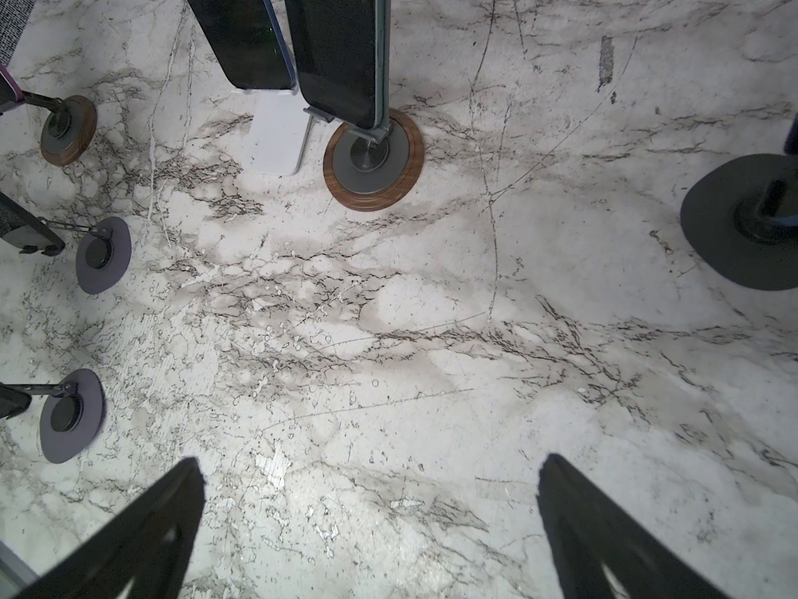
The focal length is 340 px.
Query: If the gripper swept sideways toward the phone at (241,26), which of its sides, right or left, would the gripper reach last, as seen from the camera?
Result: Left
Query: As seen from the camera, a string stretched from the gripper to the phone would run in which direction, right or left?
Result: Left
